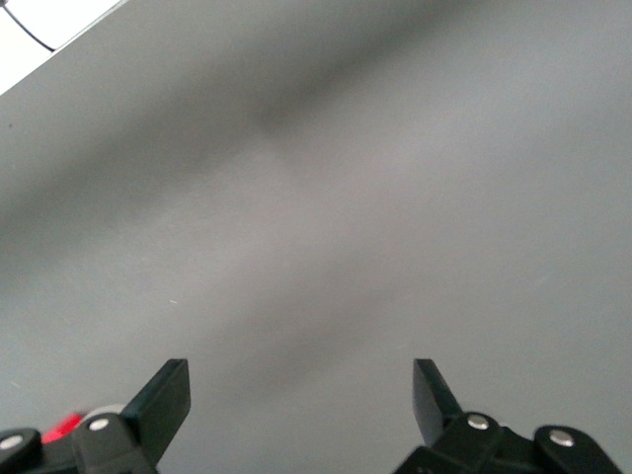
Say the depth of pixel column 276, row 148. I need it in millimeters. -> Approx. 434 millimeters.
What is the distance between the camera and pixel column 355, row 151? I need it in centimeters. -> Approx. 43 centimeters.
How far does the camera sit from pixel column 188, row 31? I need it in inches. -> Approx. 16 inches.
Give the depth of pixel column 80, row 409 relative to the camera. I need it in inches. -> Approx. 20 inches.
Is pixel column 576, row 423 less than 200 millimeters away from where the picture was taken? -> Nope.
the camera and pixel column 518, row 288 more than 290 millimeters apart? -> Yep.
